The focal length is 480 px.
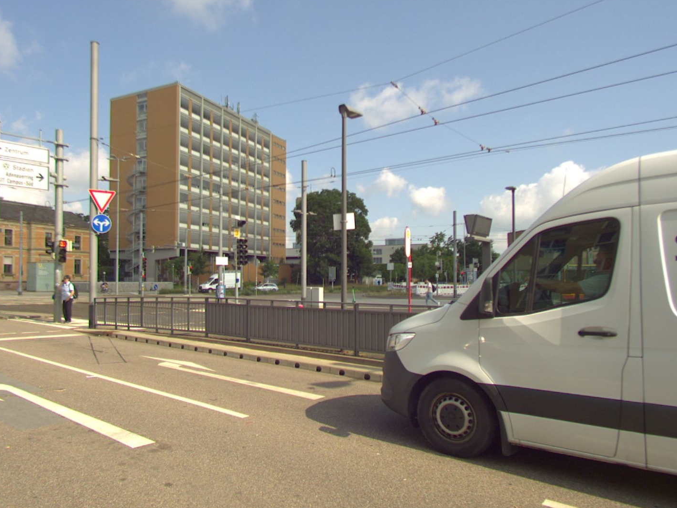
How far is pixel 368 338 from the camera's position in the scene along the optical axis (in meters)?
8.56

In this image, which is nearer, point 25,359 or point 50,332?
point 25,359

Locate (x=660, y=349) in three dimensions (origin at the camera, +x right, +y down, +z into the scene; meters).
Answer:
(2.23, 0.65, 3.59)

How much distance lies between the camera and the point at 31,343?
11052mm

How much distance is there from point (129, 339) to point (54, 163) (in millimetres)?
6926

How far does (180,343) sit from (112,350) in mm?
1513

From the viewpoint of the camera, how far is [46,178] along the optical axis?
14.6 metres

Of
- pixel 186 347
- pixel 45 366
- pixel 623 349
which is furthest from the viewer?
pixel 186 347

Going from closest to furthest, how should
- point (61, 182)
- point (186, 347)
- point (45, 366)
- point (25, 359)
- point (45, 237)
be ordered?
point (45, 366)
point (25, 359)
point (186, 347)
point (61, 182)
point (45, 237)

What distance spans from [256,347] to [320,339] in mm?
1637

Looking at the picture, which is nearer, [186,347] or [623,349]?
[623,349]

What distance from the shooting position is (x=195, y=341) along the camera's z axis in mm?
11186

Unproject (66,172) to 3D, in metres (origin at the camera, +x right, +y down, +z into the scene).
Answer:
(-9.05, -2.65, 15.11)

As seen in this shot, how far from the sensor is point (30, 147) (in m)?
14.3

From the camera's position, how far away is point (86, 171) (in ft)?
52.2

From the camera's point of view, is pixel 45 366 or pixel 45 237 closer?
pixel 45 366

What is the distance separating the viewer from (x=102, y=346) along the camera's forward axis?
10957 mm

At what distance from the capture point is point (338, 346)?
895 centimetres

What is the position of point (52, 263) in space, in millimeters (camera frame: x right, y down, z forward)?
(-40904, 1391, 64514)

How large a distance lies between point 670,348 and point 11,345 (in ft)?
41.2

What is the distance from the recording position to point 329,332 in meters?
9.11

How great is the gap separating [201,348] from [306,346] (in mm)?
2561

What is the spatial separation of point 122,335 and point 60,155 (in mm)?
6550
